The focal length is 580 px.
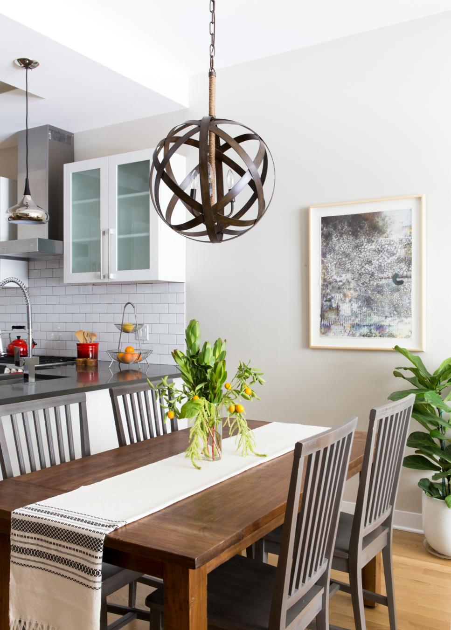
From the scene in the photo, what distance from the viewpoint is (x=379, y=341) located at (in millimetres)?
3326

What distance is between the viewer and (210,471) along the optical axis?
194cm

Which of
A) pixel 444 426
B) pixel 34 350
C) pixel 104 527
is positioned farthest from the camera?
pixel 34 350

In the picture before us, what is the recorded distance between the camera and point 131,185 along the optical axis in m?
3.95

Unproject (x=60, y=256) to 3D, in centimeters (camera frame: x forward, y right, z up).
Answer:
(449, -128, 46)

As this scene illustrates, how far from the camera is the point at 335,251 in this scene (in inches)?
136

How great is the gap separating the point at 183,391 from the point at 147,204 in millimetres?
2150

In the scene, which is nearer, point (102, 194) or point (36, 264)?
point (102, 194)

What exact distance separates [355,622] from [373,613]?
1.93ft

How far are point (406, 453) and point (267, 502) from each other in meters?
1.92

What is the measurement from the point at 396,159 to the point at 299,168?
60cm

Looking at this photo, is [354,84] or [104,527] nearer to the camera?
[104,527]

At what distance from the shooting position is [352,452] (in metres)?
2.25

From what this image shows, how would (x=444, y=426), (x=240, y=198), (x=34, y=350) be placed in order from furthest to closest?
(x=34, y=350)
(x=240, y=198)
(x=444, y=426)

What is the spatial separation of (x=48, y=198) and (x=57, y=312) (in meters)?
0.93

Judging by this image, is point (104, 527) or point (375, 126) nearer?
point (104, 527)

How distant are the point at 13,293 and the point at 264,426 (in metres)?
3.13

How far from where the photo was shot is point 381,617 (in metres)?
2.49

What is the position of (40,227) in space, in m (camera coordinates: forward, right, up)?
(4.38, -1.40, 0.66)

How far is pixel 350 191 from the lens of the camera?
3.44 metres

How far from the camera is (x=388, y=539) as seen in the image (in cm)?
222

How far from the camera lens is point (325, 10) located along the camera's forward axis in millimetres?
3125

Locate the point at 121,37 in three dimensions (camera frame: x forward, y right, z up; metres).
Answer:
(3.40, -0.61, 1.64)
